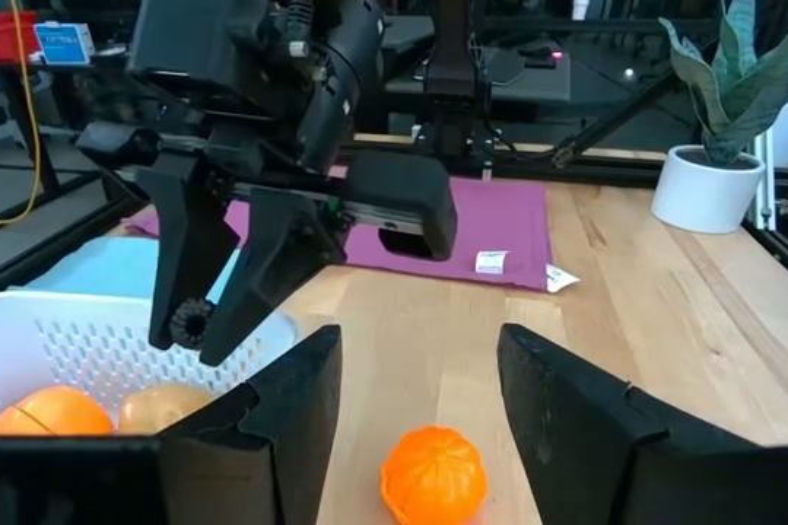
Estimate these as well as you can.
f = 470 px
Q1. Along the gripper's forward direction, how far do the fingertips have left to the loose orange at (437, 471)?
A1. 8.5 centimetres.

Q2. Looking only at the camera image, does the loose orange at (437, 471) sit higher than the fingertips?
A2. No.

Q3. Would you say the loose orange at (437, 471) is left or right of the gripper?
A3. Right.

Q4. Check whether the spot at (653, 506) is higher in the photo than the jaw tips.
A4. No.

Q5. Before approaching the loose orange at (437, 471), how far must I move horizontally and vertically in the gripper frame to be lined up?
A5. Right by 1.7 centimetres, down by 11.7 centimetres.

